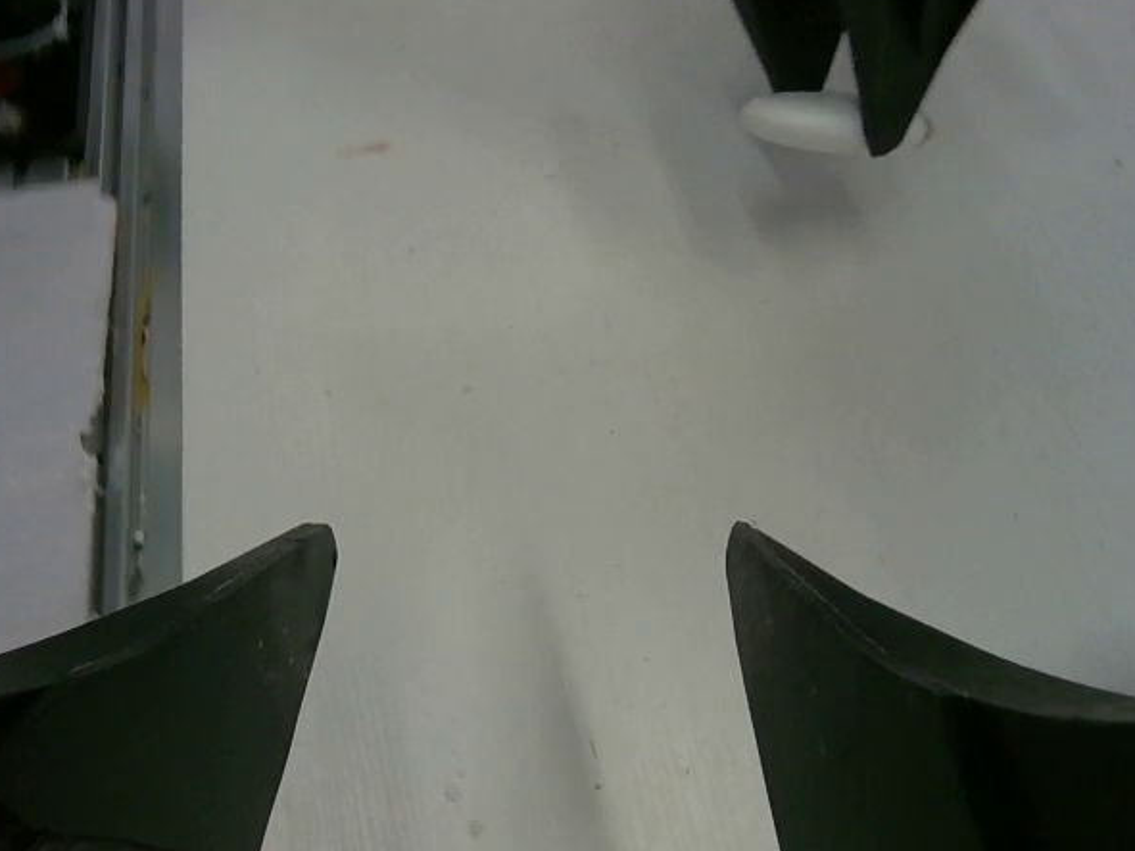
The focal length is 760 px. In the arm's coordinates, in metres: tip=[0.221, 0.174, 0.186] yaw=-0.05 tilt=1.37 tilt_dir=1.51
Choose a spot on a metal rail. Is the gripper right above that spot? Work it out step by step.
Metal rail: at (139, 300)
Where the gripper would land: (528, 702)
Error right in the image ≈ -0.206 m
Error up in the image ≈ 0.197 m
Image right, in the arm's axes = (cos(yaw), sin(yaw)) = (cos(-0.05), sin(-0.05)) = (0.999, -0.050)
Image up, in the arm's axes = (-sin(yaw), cos(yaw)) = (0.050, 0.999)
Move = error right · image right + error up · image up = -0.206 · (0.999, -0.050) + 0.197 · (0.050, 0.999) = (-0.196, 0.207) m
New position = tip + move = (0.221, 0.174) + (-0.196, 0.207) = (0.025, 0.381) m
Distance to move = √((-0.196)² + 0.207²) = 0.285 m
Lined up (within 0.02 m)? 0.285 ≥ 0.02, so no
